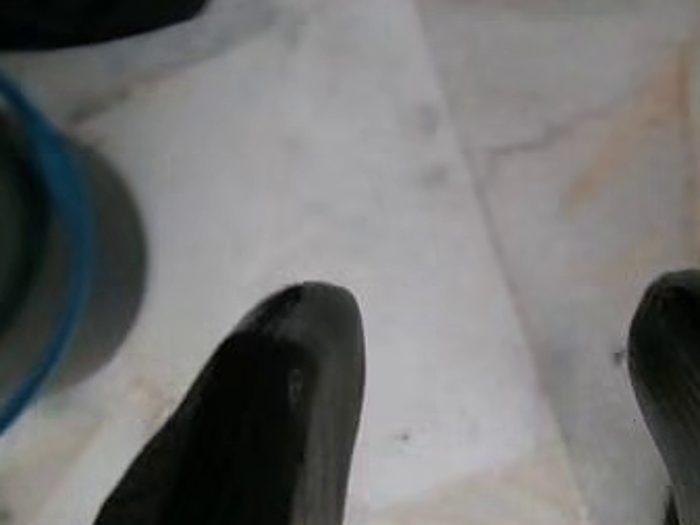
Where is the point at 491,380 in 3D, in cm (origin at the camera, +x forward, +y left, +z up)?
(67.1, -11.4, -9.5)

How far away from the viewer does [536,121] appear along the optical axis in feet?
2.18

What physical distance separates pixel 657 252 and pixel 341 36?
0.31m

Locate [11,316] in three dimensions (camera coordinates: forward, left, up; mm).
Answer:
(547, 207, -33)

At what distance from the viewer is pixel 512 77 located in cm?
67.1

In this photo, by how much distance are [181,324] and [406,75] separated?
0.930 ft

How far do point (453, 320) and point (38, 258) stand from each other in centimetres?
30.9

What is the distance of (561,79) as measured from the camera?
2.169 feet

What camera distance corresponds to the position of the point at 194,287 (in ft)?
2.42

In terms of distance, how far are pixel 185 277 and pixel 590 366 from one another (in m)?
0.35

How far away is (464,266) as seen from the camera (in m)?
0.68

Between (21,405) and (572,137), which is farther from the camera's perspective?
(572,137)

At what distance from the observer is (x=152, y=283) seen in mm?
747

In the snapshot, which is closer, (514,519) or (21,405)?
(21,405)

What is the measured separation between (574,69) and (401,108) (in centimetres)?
14.3

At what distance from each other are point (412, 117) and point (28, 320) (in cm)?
32.5

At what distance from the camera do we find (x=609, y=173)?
651mm

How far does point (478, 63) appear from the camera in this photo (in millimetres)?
678

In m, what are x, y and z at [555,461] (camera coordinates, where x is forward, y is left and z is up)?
(0.658, -0.164, -0.158)

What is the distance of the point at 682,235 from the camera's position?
0.64 metres
